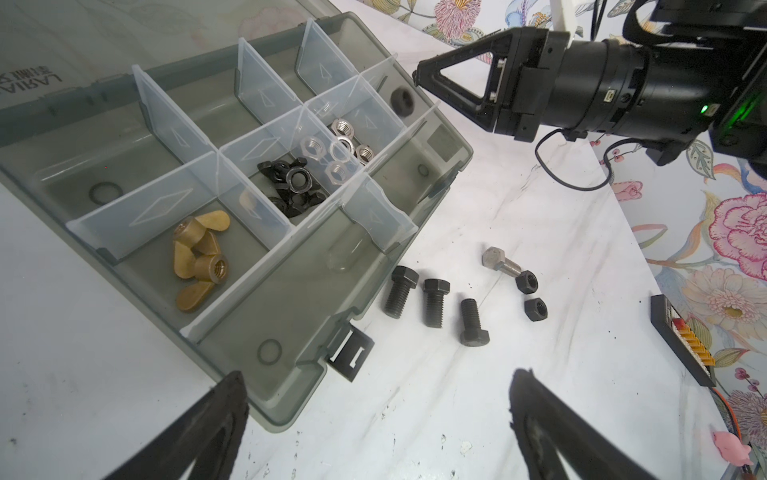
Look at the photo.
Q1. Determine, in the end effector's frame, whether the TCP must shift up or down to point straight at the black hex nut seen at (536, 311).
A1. down

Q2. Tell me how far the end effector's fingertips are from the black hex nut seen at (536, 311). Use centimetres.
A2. 29.0

